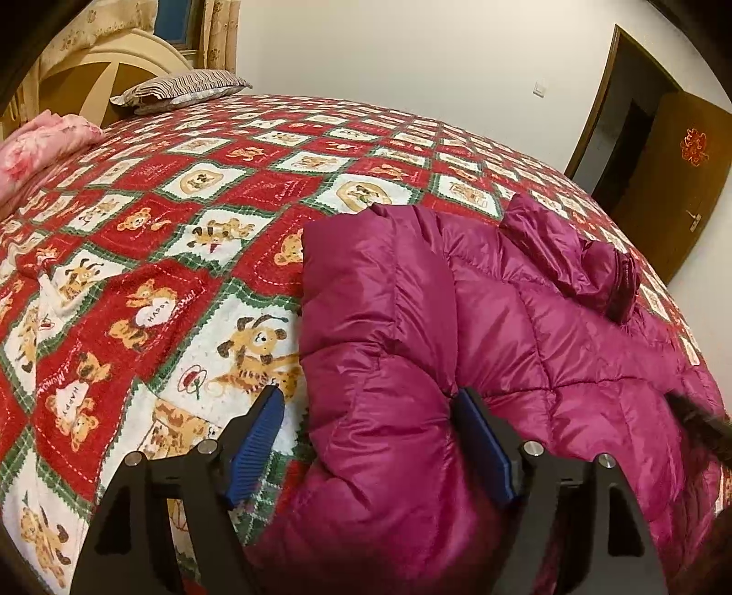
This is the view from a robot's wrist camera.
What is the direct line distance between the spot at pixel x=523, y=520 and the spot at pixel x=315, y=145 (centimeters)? 44.3 centimeters.
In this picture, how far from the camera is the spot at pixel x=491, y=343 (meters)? 0.125 meters.
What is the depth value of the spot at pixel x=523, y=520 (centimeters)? 4.3 centimeters.
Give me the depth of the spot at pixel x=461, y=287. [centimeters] 14.2 centimeters.
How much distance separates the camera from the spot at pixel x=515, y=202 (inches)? 8.5 inches.
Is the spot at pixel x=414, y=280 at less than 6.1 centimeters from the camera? No.
